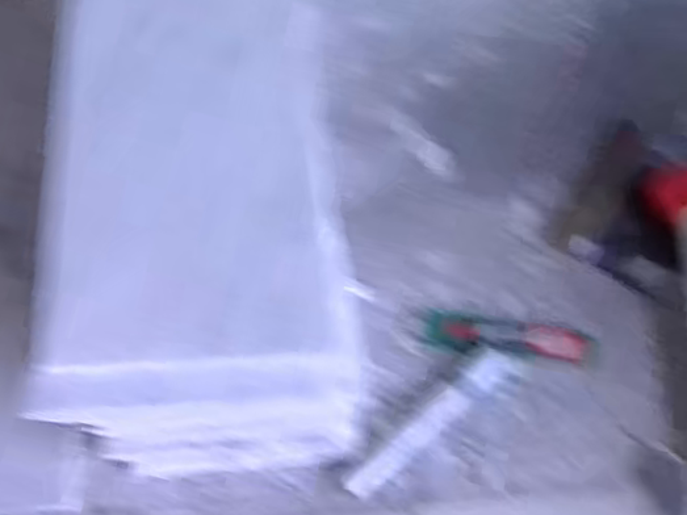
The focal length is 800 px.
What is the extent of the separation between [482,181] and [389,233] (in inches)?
3.56

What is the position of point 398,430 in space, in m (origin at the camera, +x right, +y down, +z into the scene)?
(0.035, 0.114, 0.552)

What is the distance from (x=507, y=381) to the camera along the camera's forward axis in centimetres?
58.5

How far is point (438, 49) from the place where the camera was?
2.367 feet

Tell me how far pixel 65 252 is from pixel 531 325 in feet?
1.134

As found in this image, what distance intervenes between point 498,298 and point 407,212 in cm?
9.3

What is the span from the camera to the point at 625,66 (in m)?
0.745

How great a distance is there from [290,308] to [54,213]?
137 mm

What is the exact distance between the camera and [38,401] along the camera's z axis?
378mm

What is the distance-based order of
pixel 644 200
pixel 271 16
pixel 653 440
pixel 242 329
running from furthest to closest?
pixel 644 200 → pixel 653 440 → pixel 271 16 → pixel 242 329

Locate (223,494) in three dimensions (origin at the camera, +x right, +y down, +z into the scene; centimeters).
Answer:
(-7.8, 15.3, 52.1)

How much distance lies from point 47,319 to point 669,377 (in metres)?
0.431

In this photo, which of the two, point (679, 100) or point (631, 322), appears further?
point (679, 100)

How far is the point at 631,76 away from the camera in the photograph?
29.10 inches

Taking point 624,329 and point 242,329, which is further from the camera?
point 624,329

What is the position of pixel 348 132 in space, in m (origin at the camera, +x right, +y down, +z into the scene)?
(0.004, -0.102, 0.644)

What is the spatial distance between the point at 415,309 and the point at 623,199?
200 mm

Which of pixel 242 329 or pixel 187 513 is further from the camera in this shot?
pixel 187 513

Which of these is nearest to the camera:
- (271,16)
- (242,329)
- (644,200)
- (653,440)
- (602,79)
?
(242,329)

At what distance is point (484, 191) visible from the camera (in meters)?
0.647

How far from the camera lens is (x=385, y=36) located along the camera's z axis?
0.703 m

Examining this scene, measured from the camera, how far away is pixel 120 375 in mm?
384

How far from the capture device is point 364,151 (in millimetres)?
642
